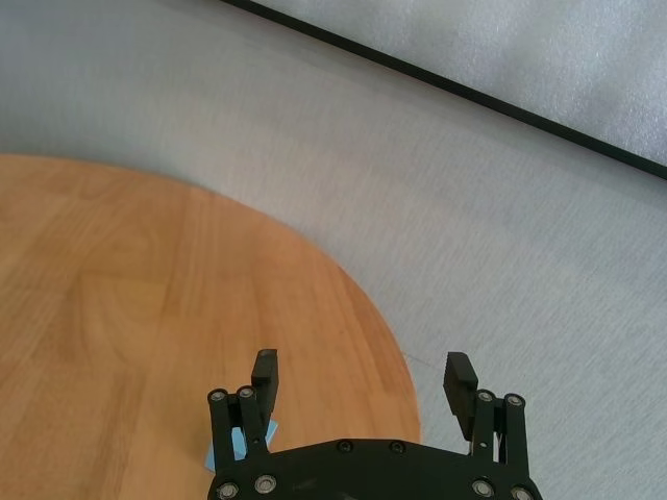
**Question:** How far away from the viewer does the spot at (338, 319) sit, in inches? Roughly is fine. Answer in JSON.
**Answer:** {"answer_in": 17}

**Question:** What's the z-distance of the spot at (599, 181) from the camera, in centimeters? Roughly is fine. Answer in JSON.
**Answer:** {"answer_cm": 46}

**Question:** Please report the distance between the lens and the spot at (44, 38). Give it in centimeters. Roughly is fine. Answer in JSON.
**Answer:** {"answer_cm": 58}

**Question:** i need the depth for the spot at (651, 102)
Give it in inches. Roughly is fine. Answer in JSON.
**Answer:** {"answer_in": 16}

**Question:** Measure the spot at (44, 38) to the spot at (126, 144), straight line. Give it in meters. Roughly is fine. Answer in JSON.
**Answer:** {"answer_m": 0.18}

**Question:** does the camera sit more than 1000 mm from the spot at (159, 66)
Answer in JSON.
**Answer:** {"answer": false}

